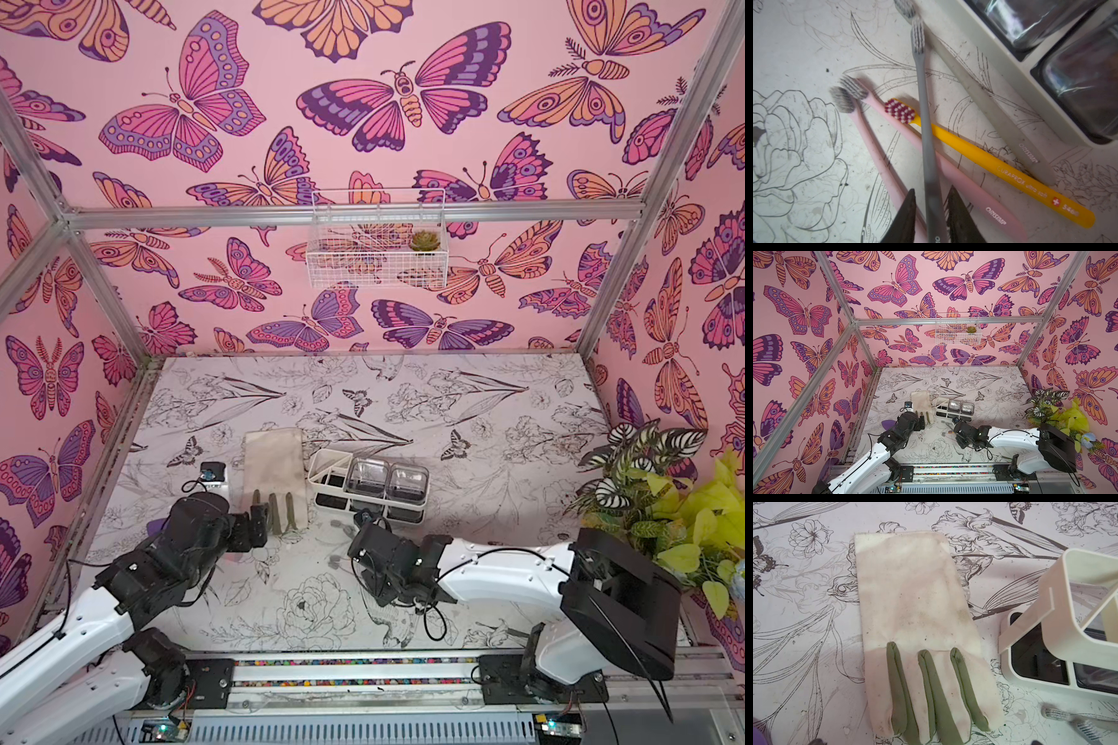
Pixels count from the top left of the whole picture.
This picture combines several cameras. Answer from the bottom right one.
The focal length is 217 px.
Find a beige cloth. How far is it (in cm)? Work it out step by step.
Pixel: (916, 607)
Edge pixels: (921, 531), (937, 733)
Size in pixels = sqrt((937 - 921)^2 + (733 - 531)^2) = 203 px
Physical size ≈ 24.0 cm
Distance = focal length * physical size / size in pixels = 217 * 24.0 / 203 = 25.7 cm
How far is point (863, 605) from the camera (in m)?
0.250
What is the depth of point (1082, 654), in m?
0.157
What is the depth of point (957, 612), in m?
0.256
